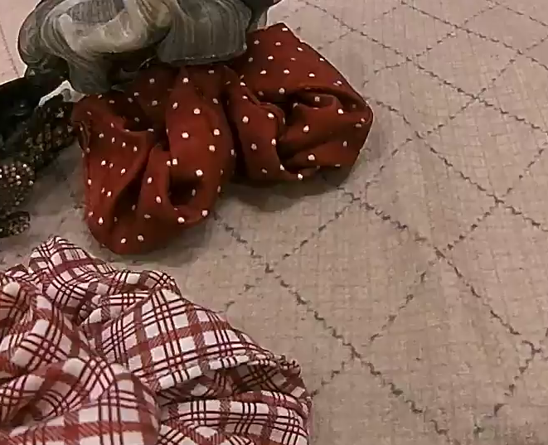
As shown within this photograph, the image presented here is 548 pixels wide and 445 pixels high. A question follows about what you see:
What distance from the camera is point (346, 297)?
12.5 centimetres

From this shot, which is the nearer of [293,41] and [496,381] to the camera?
[496,381]

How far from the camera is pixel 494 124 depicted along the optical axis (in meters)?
0.157

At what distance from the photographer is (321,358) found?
11.5 cm

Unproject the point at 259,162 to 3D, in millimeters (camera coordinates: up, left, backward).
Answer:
(17, 4, -143)

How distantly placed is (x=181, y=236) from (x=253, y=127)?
0.038 meters

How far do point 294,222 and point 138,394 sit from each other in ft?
0.259

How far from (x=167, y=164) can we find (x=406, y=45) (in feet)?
0.381

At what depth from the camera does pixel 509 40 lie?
0.190 meters

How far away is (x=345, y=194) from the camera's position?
148 millimetres

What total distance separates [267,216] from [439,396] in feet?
0.232

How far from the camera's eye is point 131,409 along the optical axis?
7.3cm

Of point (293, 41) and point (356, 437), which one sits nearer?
point (356, 437)

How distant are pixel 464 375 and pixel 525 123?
0.096 meters

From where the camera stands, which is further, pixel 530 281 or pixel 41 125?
pixel 41 125

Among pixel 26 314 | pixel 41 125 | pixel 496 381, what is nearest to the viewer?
pixel 26 314

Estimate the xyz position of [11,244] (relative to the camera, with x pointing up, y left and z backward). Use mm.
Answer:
(-6, 92, -159)

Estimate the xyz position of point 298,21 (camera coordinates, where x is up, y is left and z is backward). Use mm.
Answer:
(92, -8, -221)

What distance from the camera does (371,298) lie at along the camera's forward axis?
12.3 cm

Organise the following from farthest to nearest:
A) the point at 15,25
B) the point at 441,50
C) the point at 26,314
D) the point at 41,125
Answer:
the point at 15,25
the point at 441,50
the point at 41,125
the point at 26,314

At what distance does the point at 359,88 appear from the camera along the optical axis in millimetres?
181

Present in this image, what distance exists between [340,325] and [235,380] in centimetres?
3.7

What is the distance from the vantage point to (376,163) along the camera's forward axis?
0.503 ft
